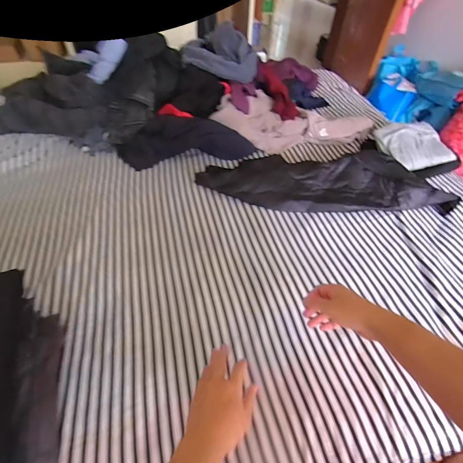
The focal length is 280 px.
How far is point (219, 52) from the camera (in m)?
0.884
